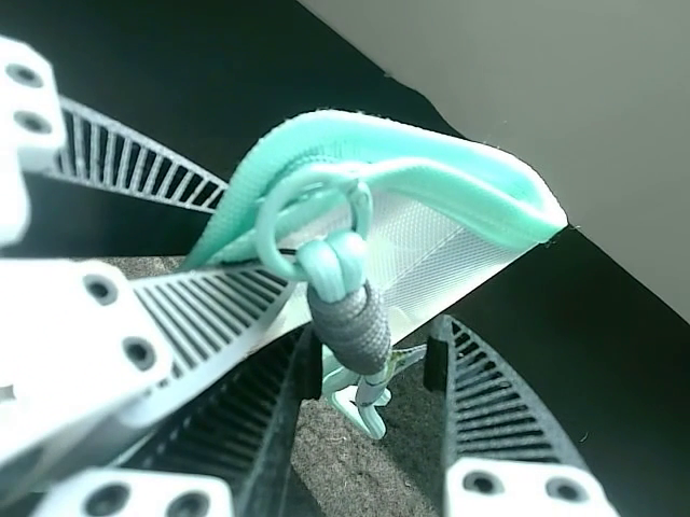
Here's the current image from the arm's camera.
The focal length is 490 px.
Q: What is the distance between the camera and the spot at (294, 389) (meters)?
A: 0.107m
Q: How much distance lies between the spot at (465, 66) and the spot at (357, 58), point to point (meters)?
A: 0.175m
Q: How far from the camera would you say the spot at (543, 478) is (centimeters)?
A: 7.8cm
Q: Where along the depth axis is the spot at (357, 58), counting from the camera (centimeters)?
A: 56.2cm
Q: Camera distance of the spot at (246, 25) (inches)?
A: 21.8in
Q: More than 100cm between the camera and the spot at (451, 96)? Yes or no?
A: no
